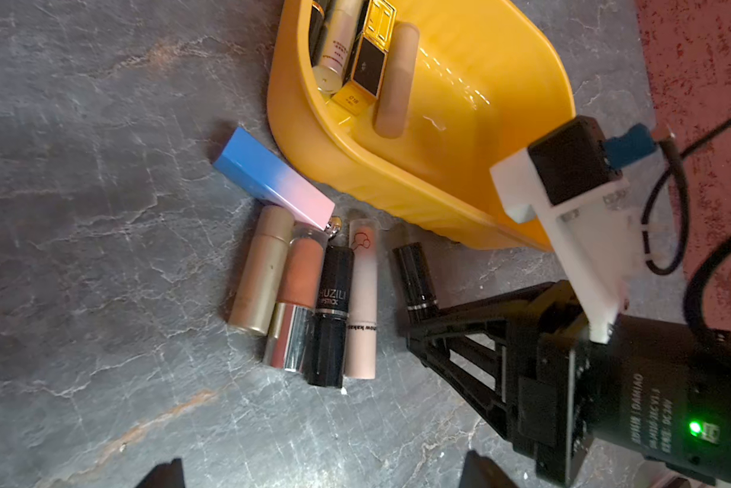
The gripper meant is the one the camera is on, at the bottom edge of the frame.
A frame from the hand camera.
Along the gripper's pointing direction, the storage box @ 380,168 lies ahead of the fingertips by 13.3 cm.
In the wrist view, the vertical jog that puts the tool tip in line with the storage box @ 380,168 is 3.4 cm up.
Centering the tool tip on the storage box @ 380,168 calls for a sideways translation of 2.9 cm to the right.
